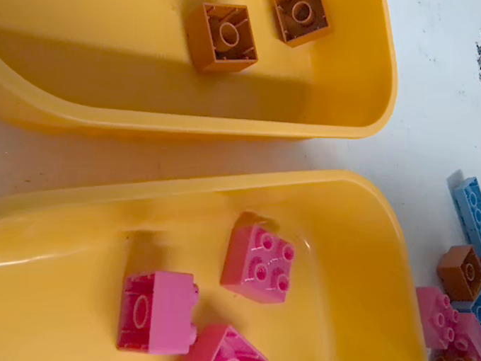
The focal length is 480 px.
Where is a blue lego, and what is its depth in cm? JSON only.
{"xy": [474, 214], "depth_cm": 43.8}
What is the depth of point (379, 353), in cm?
27.8
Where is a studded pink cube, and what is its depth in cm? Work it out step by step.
Location: (257, 270)
Endpoints: (227, 255), (290, 271)
Span in the image = √((290 - 227)² + (271 - 255)²) = 65 px
Physical span ≈ 3.7 cm
Distance from the camera = focal length × physical span / span in the image = 480 × 3.7 / 65 = 27.3 cm
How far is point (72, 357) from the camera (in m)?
0.204
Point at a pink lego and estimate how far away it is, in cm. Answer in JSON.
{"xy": [158, 330], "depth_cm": 19.8}
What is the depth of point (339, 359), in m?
0.297
